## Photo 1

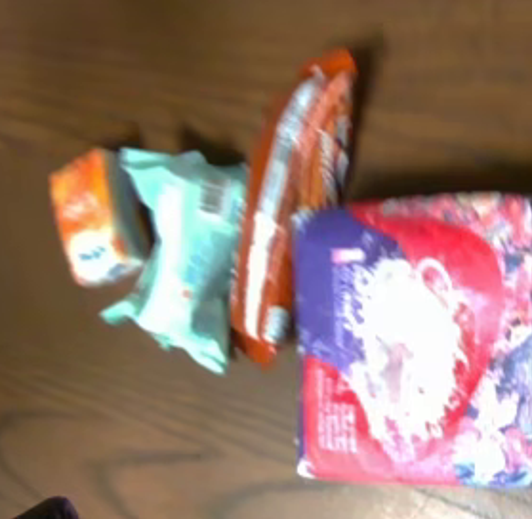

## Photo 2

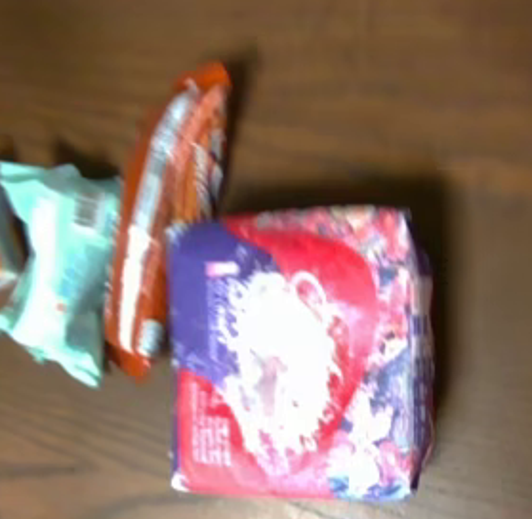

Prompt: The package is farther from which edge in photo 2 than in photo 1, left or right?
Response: Right

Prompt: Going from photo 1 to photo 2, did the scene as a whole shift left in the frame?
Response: Yes

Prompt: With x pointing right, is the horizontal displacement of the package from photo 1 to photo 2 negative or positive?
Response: Negative

